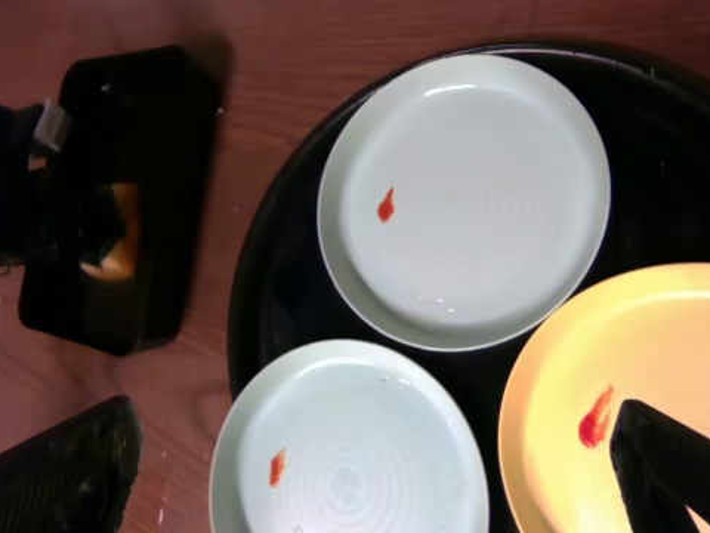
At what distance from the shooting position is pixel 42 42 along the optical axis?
23.39 inches

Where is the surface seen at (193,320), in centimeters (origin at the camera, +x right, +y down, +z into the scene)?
(-13.9, 4.6, 41.7)

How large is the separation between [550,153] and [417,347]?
0.146 m

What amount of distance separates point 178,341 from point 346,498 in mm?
201

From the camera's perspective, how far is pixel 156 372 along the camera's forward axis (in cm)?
43.1

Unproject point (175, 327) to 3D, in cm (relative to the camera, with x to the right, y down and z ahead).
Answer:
(-15.3, 5.3, 41.5)

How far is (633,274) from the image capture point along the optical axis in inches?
9.30

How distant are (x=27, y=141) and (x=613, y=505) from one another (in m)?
0.457

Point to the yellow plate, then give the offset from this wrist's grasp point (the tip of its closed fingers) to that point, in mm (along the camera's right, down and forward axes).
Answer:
[709,333], offset (172, -1, 134)

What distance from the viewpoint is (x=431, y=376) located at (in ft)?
0.933

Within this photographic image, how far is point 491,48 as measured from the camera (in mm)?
302

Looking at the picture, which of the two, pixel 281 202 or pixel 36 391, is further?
pixel 36 391

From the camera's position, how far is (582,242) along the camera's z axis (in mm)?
267

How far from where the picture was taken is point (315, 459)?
333mm

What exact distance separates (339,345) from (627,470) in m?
0.234

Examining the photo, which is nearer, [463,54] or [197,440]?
[463,54]

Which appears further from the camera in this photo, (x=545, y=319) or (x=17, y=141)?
(x=17, y=141)

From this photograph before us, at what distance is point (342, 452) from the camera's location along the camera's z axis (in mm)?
325
